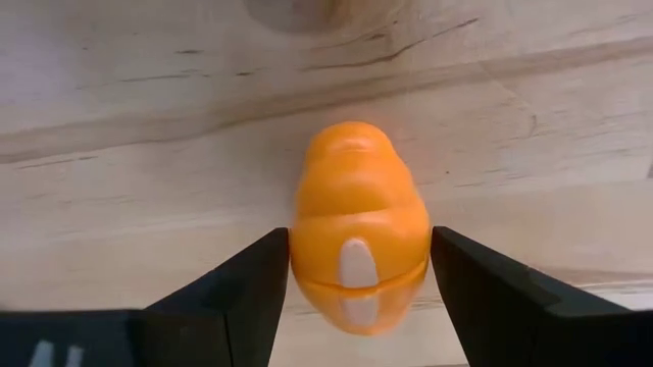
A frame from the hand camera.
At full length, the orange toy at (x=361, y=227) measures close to 6.1 centimeters.
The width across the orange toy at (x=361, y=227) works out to 3.9 centimeters.
